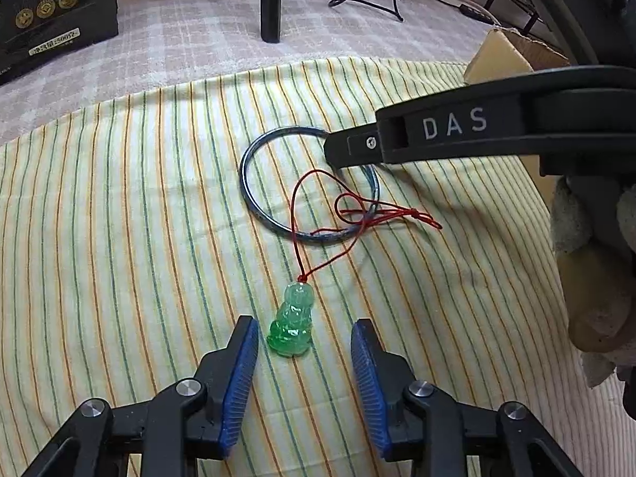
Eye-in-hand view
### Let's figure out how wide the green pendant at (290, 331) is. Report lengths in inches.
0.6 inches

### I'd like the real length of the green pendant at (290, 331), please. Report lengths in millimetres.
30 millimetres

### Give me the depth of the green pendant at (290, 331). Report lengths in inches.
4.9 inches

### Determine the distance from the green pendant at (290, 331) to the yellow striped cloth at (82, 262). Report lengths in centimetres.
9.5 centimetres

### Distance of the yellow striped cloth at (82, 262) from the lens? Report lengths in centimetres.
11.8 centimetres

